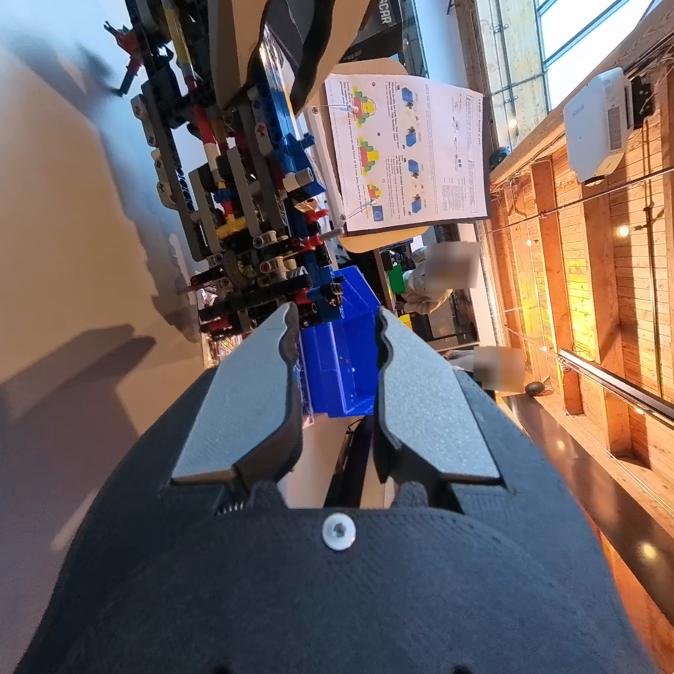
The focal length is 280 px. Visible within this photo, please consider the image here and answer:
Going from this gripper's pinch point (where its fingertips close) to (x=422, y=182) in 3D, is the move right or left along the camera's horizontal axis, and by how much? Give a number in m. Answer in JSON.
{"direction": "right", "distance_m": 0.189}

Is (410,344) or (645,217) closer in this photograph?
(410,344)

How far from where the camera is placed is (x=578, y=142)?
258.0 centimetres

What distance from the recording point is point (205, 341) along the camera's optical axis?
23.1 cm

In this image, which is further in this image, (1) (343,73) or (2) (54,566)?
(1) (343,73)

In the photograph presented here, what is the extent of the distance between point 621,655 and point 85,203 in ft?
0.83

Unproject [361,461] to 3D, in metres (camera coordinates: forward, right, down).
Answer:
(0.464, 0.040, 0.204)

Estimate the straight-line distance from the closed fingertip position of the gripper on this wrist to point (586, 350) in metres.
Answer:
6.28

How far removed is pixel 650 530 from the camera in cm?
324.6

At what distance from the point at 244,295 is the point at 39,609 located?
0.532ft

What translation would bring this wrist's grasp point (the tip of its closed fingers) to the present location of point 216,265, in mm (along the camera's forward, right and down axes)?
(37, -81, -34)

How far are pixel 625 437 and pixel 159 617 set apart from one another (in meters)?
6.18

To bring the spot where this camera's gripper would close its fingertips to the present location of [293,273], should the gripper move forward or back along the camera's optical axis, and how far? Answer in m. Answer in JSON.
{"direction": "forward", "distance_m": 0.026}

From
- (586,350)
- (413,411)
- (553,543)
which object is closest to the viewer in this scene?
(553,543)

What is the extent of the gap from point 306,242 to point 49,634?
0.560 ft

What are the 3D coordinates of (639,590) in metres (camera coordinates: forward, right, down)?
(3.220, 3.440, 2.888)

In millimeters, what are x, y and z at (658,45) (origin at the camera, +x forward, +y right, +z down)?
(2045, 2324, -2111)

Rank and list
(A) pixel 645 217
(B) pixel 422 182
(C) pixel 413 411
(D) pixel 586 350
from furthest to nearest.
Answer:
1. (D) pixel 586 350
2. (A) pixel 645 217
3. (B) pixel 422 182
4. (C) pixel 413 411

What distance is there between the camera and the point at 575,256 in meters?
4.51

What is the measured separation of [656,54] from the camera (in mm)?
2155

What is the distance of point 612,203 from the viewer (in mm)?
3522

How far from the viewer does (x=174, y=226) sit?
226 millimetres

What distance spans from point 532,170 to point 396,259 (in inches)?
169.49

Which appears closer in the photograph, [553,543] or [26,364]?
[553,543]

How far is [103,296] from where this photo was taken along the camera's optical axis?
16.2cm

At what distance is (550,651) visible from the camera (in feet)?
0.12

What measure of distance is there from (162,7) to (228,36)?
8.8 cm
